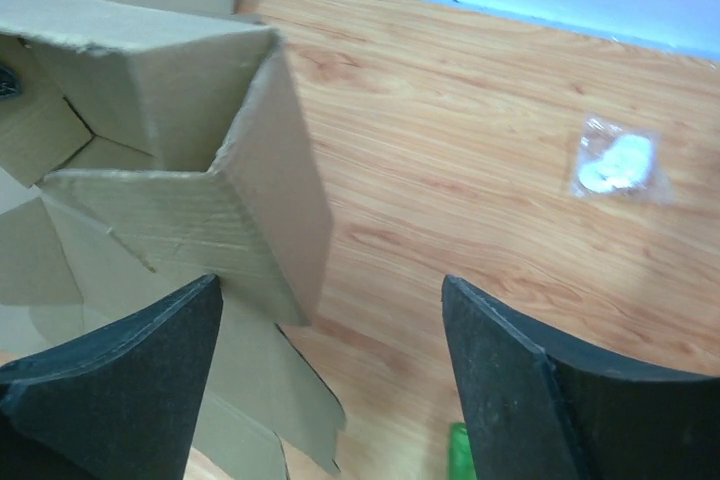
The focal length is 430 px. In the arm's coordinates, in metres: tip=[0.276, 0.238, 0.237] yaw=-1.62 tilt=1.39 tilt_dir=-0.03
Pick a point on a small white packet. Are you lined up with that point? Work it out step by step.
Small white packet: pixel (617, 170)
Going straight down, the gripper lands at: (357, 395)
Offset right in the image ≈ 0.243 m
Offset up in the image ≈ 0.187 m
Image right, in the arm's axes = (cos(yaw), sin(yaw)) = (cos(-1.62), sin(-1.62)) = (-0.049, -0.999)
Image up, in the arm's axes = (-sin(yaw), cos(yaw)) = (0.999, -0.049)
Move = offset right × image right + offset up × image up = 0.243 × (-0.049, -0.999) + 0.187 × (0.999, -0.049) = (0.175, -0.252) m
Target = tip + move = (0.276, 0.238) + (0.175, -0.252) = (0.451, -0.014) m
Length of the move = √(0.175² + (-0.252)²) = 0.307 m
Lined up (within 0.02 m)? 0.307 ≥ 0.02, so no
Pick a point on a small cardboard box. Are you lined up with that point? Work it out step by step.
Small cardboard box: pixel (125, 182)
Going straight down, the gripper lands at: (357, 395)
Offset right in the image ≈ -0.050 m
Offset up in the image ≈ 0.019 m
Image right, in the arm's axes = (cos(yaw), sin(yaw)) = (cos(-1.62), sin(-1.62)) = (-0.049, -0.999)
Image up, in the arm's axes = (-sin(yaw), cos(yaw)) = (0.999, -0.049)
Move = offset right × image right + offset up × image up = -0.050 × (-0.049, -0.999) + 0.019 × (0.999, -0.049) = (0.021, 0.049) m
Target = tip + move = (0.276, 0.238) + (0.021, 0.049) = (0.297, 0.287) m
Length of the move = √(0.021² + 0.049²) = 0.053 m
Lined up (within 0.02 m)? 0.053 ≥ 0.02, so no
